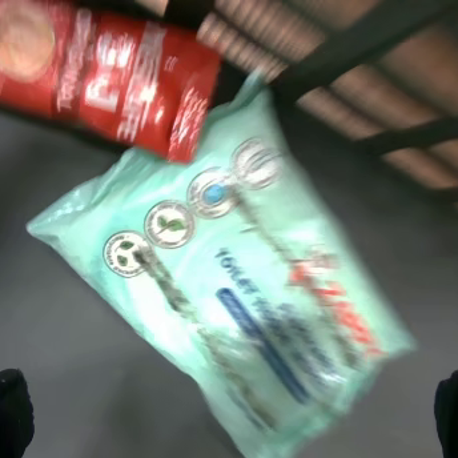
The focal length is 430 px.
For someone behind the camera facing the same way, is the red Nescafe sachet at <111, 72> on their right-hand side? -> no
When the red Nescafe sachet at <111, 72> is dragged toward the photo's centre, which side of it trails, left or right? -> left
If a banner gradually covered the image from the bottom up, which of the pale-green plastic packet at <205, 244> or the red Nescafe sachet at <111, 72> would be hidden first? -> the pale-green plastic packet
